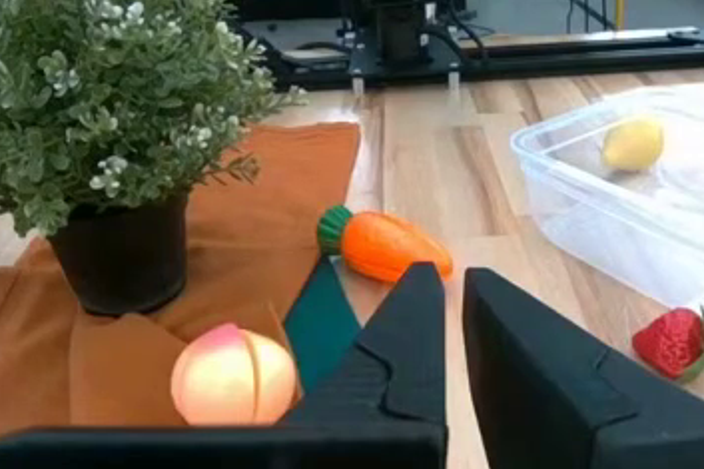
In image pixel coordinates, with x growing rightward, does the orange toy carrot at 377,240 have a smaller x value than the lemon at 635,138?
yes
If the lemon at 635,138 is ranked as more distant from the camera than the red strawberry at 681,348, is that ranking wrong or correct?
correct
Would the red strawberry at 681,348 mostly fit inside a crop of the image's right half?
yes
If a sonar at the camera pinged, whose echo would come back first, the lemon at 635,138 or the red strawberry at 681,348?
the red strawberry
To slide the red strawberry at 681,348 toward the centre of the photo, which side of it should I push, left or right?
right
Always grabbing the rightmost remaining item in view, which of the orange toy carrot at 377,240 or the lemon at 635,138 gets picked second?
the orange toy carrot
